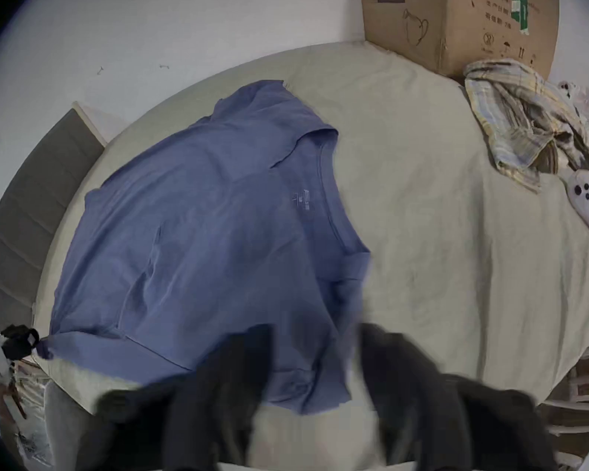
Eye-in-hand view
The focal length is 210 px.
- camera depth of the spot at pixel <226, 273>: 0.21 m
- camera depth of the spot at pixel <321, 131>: 0.25 m
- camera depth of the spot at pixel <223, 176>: 0.25 m
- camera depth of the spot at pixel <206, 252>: 0.23 m
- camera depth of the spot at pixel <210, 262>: 0.22 m
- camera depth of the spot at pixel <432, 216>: 0.17 m
